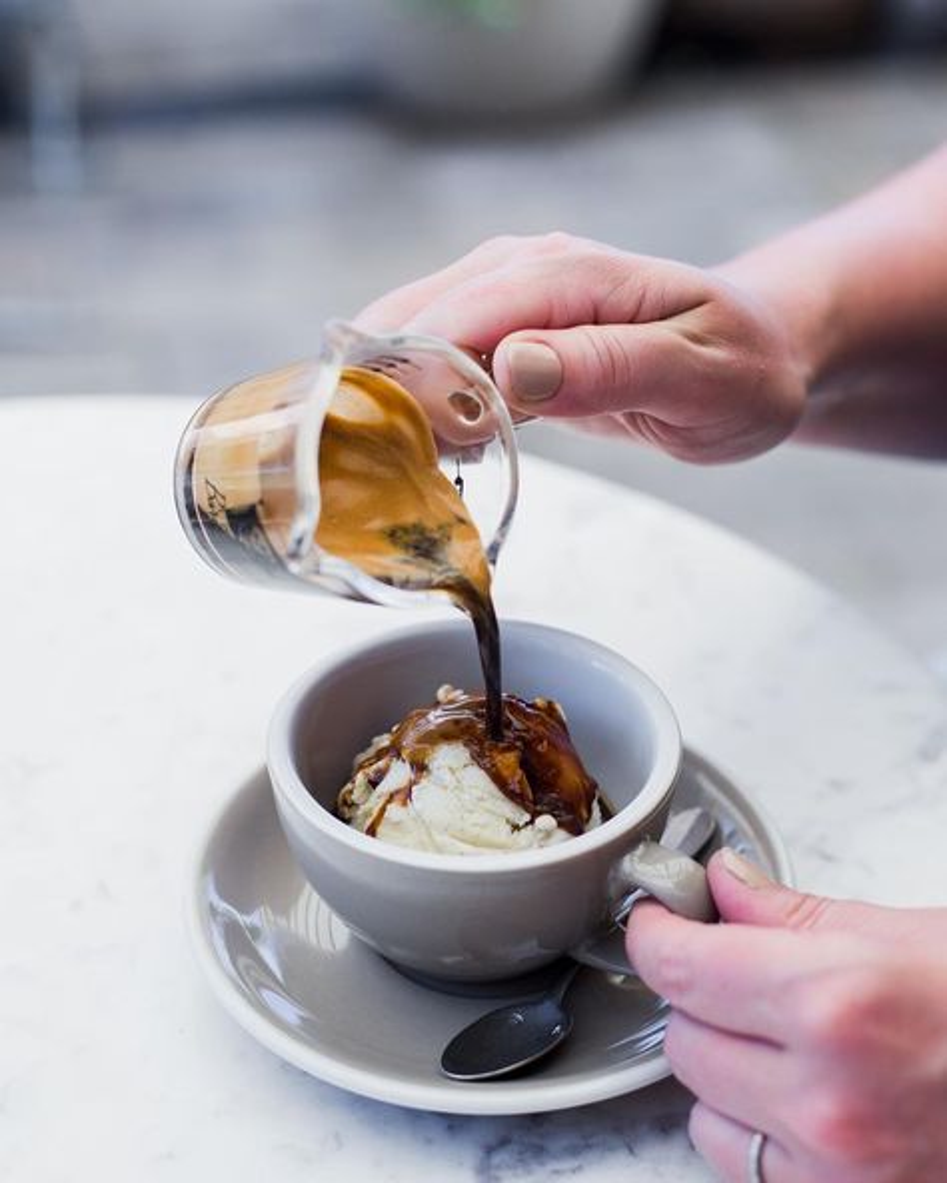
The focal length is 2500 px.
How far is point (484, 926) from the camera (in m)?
0.60
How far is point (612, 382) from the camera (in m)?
0.72
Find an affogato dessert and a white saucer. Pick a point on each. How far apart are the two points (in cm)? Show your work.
Affogato dessert: at (472, 780), depth ~ 64.4 cm
White saucer: at (394, 1012), depth ~ 63.1 cm
Offset in the image plane ~ 6.1 cm
Depth offset = 64.4 - 63.1 = 1.3 cm
Distance = sqrt(offset in the image plane**2 + depth offset**2) = sqrt(6.1**2 + 1.3**2) = 6.2 cm
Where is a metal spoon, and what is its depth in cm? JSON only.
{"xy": [546, 1010], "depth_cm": 62.4}
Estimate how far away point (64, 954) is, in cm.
64.7
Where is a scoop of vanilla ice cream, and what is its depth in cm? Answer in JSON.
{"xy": [446, 808], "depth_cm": 63.8}
